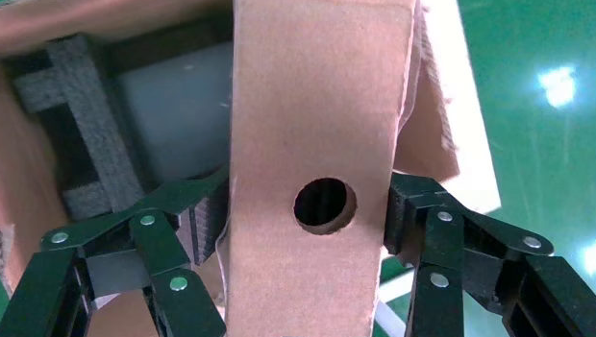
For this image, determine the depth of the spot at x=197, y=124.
58.0 centimetres.
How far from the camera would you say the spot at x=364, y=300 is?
14.1 centimetres from the camera.
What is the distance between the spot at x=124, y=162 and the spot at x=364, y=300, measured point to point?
Best guess: 40.0 centimetres.
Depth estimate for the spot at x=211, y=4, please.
The spot at x=211, y=4 sits about 50.8 centimetres away.
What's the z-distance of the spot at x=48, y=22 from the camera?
I'd estimate 36.1 centimetres.
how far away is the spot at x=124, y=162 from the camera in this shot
It's about 47.1 centimetres away.
